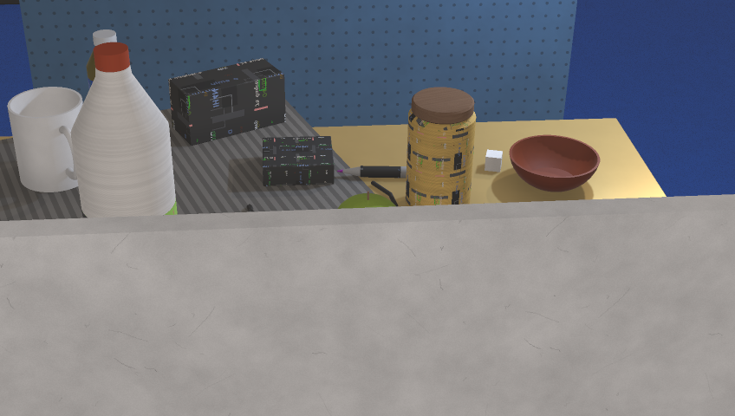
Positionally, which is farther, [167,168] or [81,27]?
[81,27]

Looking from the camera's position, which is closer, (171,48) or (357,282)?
(357,282)

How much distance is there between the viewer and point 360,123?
1833 mm

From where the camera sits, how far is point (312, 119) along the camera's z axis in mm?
1821

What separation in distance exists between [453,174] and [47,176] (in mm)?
501

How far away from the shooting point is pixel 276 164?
135.2 cm

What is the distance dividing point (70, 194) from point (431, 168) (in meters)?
0.451

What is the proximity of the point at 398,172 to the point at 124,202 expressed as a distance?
1.568ft

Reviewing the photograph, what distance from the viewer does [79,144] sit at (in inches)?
37.71

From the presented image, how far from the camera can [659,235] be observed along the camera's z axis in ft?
2.402

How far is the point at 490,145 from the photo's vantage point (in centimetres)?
146.5

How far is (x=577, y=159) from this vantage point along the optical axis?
4.579 feet

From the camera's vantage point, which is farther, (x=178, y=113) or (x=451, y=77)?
(x=451, y=77)

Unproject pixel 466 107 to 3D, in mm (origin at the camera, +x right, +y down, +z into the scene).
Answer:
(114, -115, 1235)

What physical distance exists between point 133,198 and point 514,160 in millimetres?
546

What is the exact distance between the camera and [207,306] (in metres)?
0.728

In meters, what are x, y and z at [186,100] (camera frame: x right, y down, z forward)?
(-0.238, -0.141, 1.419)
